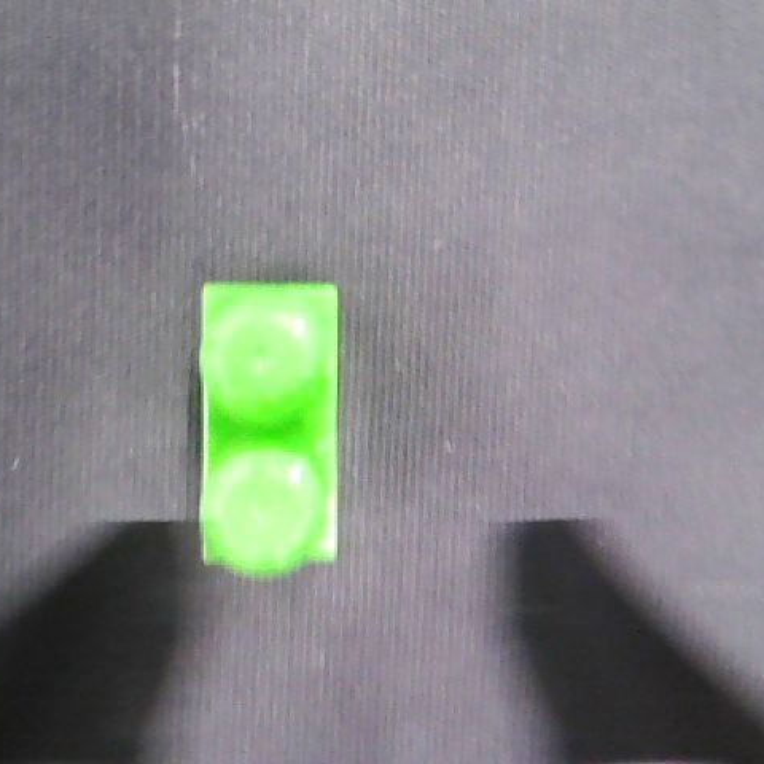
**Question:** Width of the green block please. (in m)
**Answer:** 0.03 m

**Question:** which one closer to camera, the green block or the dark grey woven conveyor?
**Answer:** the green block

**Question:** Before I go further, how long is the green block, in m?
**Answer:** 0.06 m

